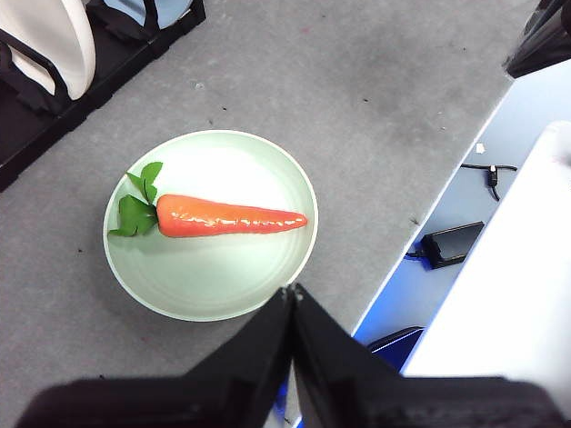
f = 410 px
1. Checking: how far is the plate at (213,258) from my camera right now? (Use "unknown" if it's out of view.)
Approx. 399mm.
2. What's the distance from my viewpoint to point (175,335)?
Approx. 370mm.
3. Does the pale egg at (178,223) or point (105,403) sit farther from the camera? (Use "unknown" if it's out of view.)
unknown
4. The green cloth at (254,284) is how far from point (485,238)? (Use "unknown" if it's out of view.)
unknown
